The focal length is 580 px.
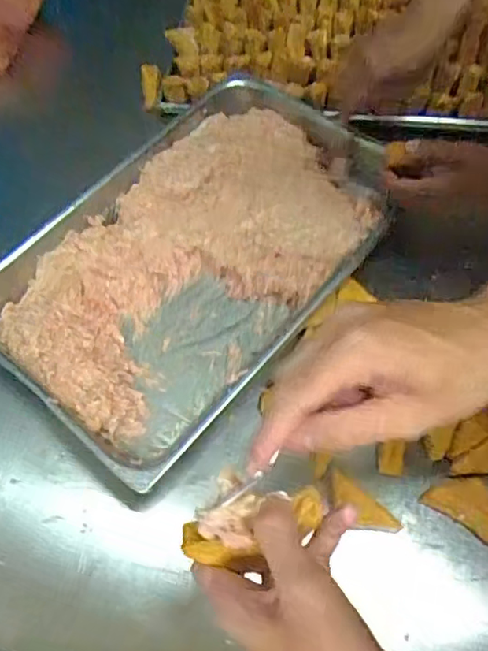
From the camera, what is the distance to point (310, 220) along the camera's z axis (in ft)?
2.42

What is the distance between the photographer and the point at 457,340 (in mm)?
319

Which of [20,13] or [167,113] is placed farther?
[20,13]

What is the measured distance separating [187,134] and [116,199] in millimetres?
147

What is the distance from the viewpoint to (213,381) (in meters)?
0.67

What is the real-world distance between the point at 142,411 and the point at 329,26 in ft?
2.46

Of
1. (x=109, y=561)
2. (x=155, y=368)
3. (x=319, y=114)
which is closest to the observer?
(x=155, y=368)

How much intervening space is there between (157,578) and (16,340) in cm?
89.8

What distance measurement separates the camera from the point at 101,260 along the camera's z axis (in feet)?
2.37

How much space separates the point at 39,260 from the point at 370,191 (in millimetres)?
441

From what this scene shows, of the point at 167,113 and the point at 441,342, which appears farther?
the point at 167,113

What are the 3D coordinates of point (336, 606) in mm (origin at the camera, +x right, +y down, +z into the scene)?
(44, 134, 277)

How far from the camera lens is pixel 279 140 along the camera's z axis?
0.82 m

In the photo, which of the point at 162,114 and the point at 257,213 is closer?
the point at 257,213

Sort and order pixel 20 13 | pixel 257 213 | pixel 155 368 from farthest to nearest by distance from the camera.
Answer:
pixel 20 13, pixel 257 213, pixel 155 368

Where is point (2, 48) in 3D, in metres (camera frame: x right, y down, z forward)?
(-0.444, -0.509, 1.038)

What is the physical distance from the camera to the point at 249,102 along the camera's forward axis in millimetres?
882

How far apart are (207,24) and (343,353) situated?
871mm

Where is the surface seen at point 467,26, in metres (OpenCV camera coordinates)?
(0.395, -0.532, 1.060)

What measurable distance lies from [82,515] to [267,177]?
3.451 ft

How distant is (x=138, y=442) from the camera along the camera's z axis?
2.074ft

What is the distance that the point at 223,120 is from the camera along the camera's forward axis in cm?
84.8

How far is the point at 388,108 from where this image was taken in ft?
2.82
